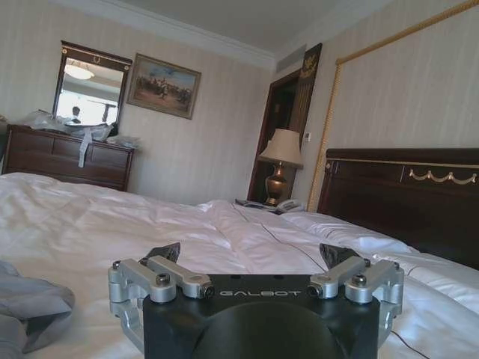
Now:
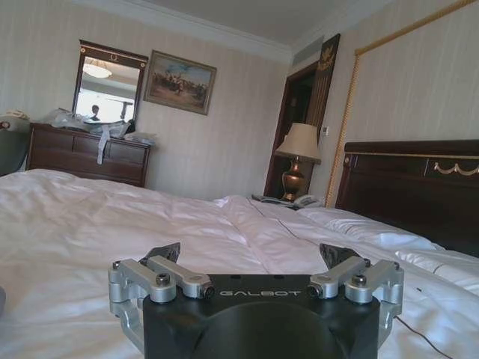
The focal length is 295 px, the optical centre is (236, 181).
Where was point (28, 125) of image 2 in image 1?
[5, 126]
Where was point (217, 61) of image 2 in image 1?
[201, 66]
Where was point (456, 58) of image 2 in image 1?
[428, 71]
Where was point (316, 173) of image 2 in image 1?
[298, 179]
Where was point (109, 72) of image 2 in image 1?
[91, 74]
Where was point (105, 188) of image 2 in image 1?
[88, 193]
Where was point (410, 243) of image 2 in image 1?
[387, 246]
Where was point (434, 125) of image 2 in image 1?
[409, 133]
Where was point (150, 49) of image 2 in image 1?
[133, 52]
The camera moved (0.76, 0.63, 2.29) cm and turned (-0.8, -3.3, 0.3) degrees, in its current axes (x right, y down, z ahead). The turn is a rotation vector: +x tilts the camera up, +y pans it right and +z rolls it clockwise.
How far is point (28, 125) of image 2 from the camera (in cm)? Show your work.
Match in image 1: (5, 126)
Lens distortion: small
With the camera's turn undone = (5, 126) rotated by (0.8, 3.3, -0.3) degrees = (30, 125)
Parallax in x = 30 − 28 = 2 px, too small to triangulate
Estimated depth ≈ 287.2 cm
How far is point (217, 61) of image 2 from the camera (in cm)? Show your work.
Match in image 1: (201, 66)
Lens distortion: small
With the camera's turn undone = (201, 66) rotated by (0.8, 3.3, -0.3) degrees = (217, 62)
Parallax in y = 62 − 61 = 1 px, too small to triangulate
Estimated depth ≈ 375.4 cm
